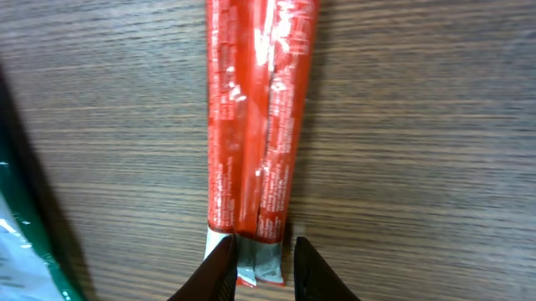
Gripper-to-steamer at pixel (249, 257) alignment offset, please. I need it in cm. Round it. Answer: can't see any steamer
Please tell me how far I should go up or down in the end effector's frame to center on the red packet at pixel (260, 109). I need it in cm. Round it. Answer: up 5 cm
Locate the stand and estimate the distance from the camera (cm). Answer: no stand visible
